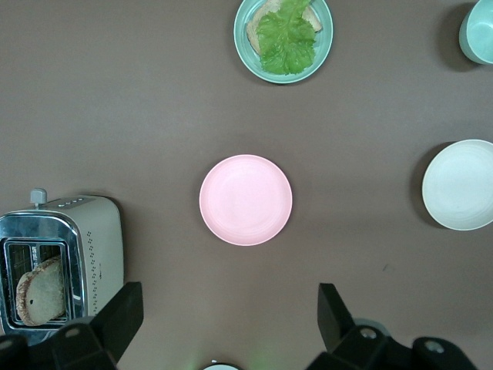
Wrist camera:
Is the horizontal gap from the toaster to the left edge bigger than half the image width?
No.
Which half of the photo, right or left, would you crop off to keep the toaster?
Right.
